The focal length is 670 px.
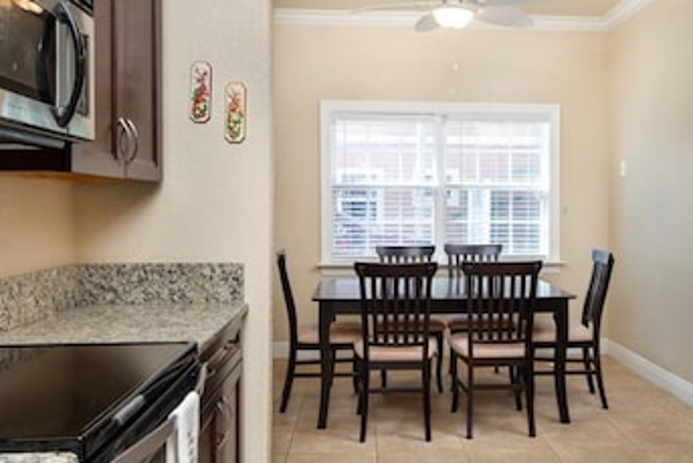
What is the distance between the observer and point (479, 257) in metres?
4.94

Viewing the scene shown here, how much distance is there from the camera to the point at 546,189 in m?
5.37

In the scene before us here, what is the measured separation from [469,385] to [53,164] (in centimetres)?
247

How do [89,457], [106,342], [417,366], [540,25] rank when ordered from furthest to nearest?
[540,25], [417,366], [106,342], [89,457]

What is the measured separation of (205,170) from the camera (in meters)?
2.65

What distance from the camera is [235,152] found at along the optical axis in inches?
104

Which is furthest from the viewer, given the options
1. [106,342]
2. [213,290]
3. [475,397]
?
[475,397]

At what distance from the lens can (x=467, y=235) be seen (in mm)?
5422

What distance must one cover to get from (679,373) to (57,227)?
366 centimetres

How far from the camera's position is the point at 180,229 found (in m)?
2.66

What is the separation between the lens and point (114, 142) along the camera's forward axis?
2127 millimetres

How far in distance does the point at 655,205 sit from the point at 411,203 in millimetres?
1883

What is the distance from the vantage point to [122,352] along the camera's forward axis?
71.9 inches

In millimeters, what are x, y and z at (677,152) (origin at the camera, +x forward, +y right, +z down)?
(4092, 2138, -505)

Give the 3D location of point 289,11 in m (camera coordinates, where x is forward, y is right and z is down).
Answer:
(5.29, -0.43, -1.74)

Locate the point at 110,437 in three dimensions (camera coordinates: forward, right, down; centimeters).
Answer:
(131, -42, 37)

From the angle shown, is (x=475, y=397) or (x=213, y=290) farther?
(x=475, y=397)

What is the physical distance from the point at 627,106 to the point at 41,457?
4.79m

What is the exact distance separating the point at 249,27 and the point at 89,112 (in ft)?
3.43

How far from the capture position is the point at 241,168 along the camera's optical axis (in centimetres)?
263

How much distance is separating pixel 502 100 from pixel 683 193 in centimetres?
176

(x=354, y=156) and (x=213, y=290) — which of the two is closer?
(x=213, y=290)

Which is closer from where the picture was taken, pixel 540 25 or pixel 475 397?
pixel 475 397
